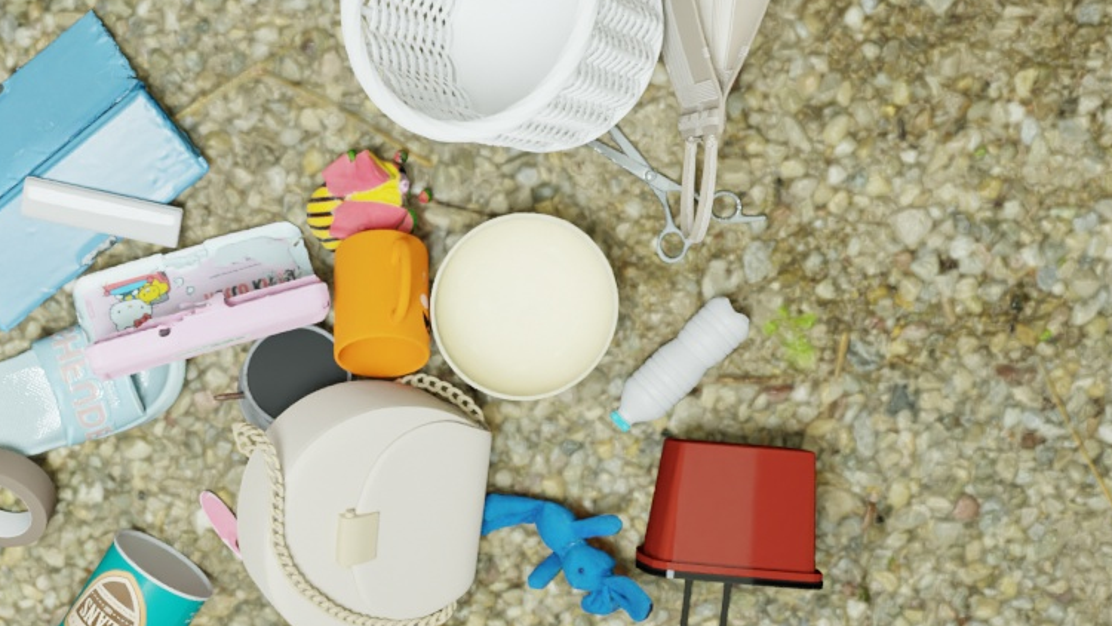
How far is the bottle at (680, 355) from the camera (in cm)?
114.8
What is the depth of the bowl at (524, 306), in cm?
113.0
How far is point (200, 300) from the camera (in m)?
1.060
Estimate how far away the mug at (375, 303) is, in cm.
110.1
